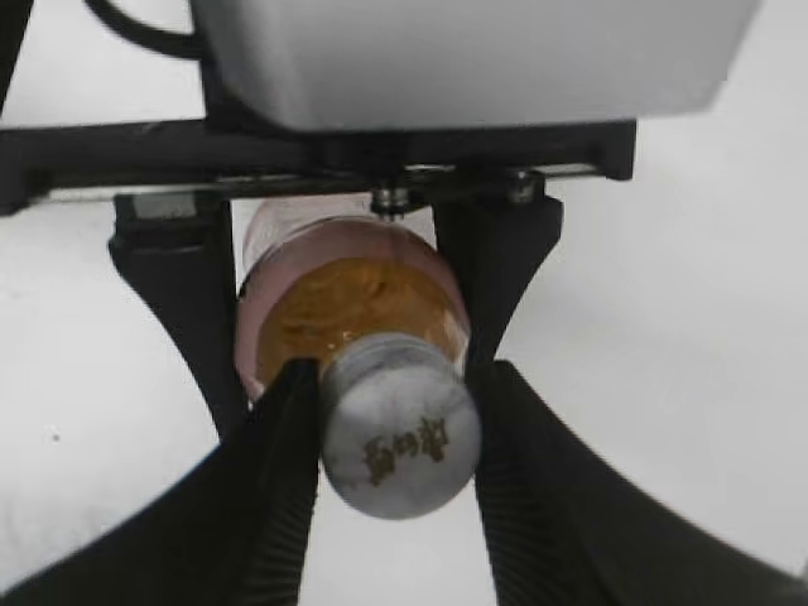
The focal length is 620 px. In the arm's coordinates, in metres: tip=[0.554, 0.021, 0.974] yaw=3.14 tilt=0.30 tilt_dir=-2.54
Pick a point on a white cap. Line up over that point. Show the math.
White cap: at (402, 436)
Going straight down, the gripper lands at: (401, 409)
Error right in the image ≈ -0.005 m
Error up in the image ≈ 0.006 m, ignoring height (the point only appears below the landing spot because of the viewpoint)
Image right, in the arm's axes = (cos(yaw), sin(yaw)) = (cos(3.14), sin(3.14)) = (-1.000, 0.002)
Image up, in the arm's axes = (-sin(yaw), cos(yaw)) = (-0.002, -1.000)
Move = error right · image right + error up · image up = -0.005 · (-1.000, 0.002) + 0.006 · (-0.002, -1.000) = (0.005, -0.006) m
New position = tip + move = (0.554, 0.021) + (0.005, -0.006) = (0.559, 0.015) m
Length of the move = √(0.005² + (-0.006)²) = 0.008 m
Lined up already (within 0.02 m)? 0.008 < 0.02, so yes
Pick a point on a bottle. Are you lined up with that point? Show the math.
Bottle: at (346, 289)
Going straight down, the gripper lands at: (401, 409)
Error right in the image ≈ -0.005 m
Error up in the image ≈ 0.019 m
Image right, in the arm's axes = (cos(yaw), sin(yaw)) = (cos(3.14), sin(3.14)) = (-1.000, 0.002)
Image up, in the arm's axes = (-sin(yaw), cos(yaw)) = (-0.002, -1.000)
Move = error right · image right + error up · image up = -0.005 · (-1.000, 0.002) + 0.019 · (-0.002, -1.000) = (0.005, -0.019) m
New position = tip + move = (0.554, 0.021) + (0.005, -0.019) = (0.559, 0.002) m
Length of the move = √(0.005² + (-0.019)²) = 0.01965 m
Lined up (within 0.02 m)? 0.01965 < 0.02, so yes
